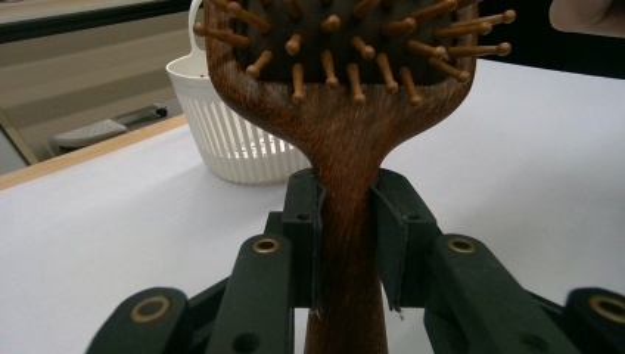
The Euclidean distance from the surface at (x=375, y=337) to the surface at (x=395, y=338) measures 10.0 cm.
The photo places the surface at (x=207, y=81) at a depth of 23.2 cm.
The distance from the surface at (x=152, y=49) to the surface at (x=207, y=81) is 125.5 cm.
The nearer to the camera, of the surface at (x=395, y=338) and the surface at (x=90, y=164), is the surface at (x=395, y=338).
